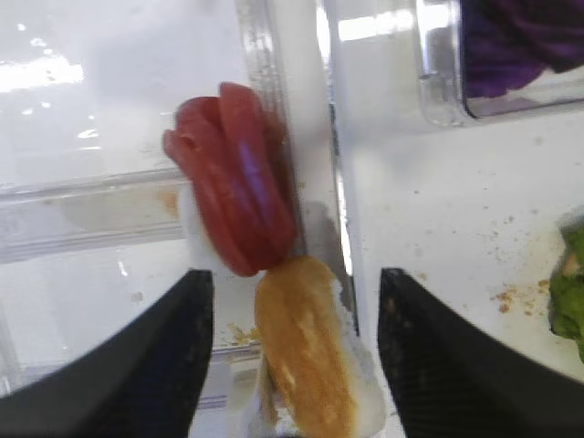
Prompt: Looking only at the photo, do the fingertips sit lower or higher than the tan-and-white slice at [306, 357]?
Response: The fingertips are higher in the photo.

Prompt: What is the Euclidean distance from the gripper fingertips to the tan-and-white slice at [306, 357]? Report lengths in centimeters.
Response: Looks like 8 cm.

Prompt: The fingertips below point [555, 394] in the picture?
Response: No.

